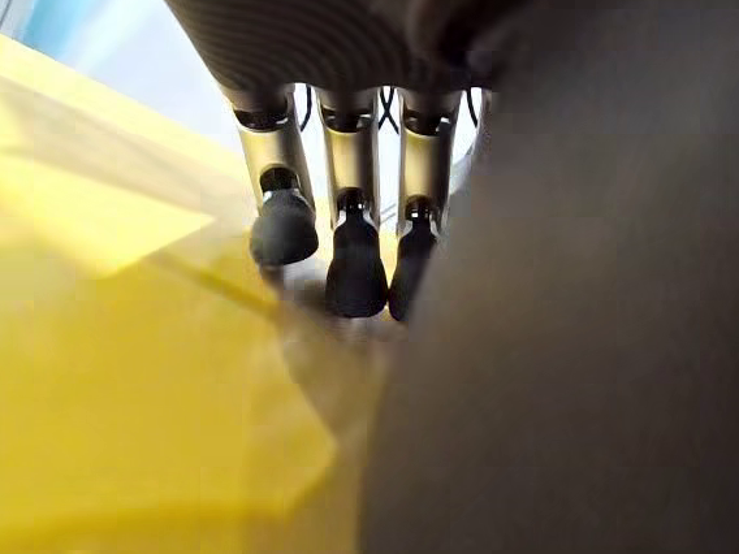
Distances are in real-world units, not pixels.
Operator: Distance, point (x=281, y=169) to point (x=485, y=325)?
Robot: 0.075 m.
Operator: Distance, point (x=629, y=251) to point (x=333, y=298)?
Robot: 0.070 m.
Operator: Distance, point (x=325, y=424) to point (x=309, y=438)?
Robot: 0.006 m.
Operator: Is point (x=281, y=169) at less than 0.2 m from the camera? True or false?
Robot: True.
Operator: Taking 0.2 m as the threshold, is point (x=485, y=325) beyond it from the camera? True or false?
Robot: False.
